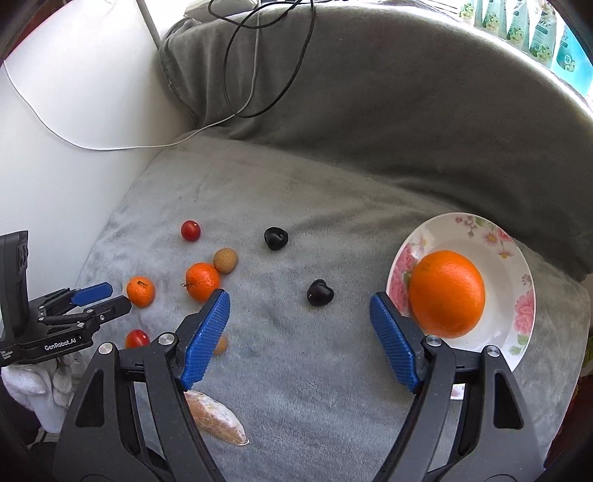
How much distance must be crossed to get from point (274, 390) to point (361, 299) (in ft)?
0.389

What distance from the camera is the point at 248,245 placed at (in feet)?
0.813

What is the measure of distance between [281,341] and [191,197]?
0.224 m

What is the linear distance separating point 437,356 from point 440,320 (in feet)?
0.330

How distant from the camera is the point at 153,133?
343 millimetres

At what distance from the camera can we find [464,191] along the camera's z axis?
22.2 centimetres

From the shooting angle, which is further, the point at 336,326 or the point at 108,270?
the point at 108,270

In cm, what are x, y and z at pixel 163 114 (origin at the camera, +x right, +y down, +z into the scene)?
(-25.8, -22.9, 34.0)

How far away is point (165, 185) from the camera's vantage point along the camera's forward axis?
0.318 meters

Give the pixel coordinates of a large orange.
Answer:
(447, 292)

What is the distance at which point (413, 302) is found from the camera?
163mm

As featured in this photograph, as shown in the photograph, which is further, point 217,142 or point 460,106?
point 217,142

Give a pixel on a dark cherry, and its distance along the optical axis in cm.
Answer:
(320, 292), 19.7 cm

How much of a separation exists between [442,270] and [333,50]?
226 mm

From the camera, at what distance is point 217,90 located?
298 mm

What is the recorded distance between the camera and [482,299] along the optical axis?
129 mm

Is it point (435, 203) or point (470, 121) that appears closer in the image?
point (470, 121)

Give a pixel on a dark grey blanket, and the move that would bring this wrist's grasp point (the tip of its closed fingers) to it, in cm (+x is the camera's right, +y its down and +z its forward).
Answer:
(370, 111), offset (8.0, -17.3, 9.0)

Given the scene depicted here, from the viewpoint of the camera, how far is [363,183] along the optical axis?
0.260 metres

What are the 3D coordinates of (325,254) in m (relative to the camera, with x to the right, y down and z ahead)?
(0.028, 0.021, 0.227)

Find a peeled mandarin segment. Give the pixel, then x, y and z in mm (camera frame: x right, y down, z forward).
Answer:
(219, 419), at (-69, 164, 144)

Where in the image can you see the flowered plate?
(519, 259)
